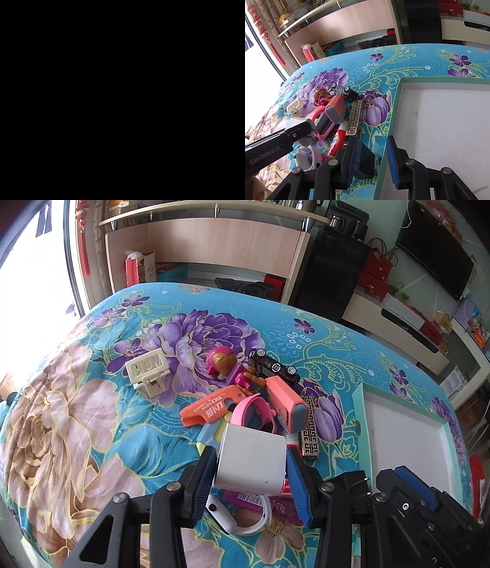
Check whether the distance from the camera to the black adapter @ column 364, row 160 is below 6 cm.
no
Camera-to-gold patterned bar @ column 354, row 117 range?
about 22.2 cm
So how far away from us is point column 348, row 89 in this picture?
about 25.5 cm
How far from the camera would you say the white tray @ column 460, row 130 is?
about 14.7 cm
